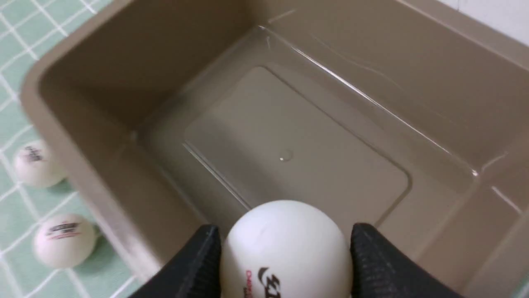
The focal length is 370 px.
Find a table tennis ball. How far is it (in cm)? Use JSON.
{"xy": [285, 258], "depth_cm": 9.6}
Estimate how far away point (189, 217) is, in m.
0.28
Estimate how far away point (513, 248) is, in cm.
16.4
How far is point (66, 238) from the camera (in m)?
0.26
